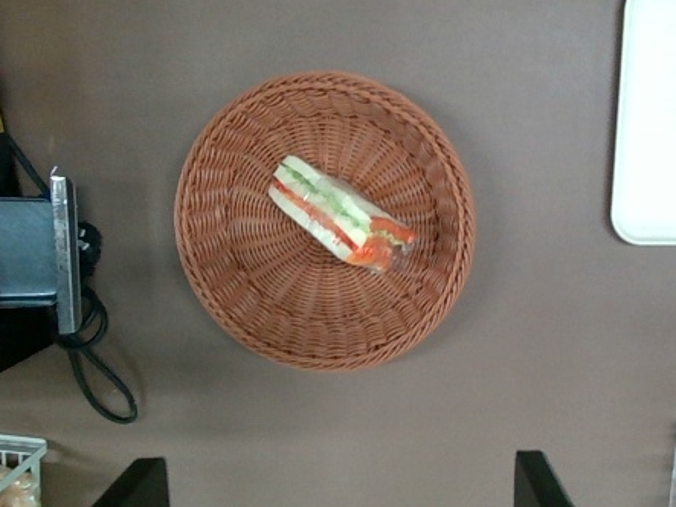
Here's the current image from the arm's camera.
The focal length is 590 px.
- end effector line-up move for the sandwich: left: 58mm and up: 37mm
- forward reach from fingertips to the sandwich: 363mm
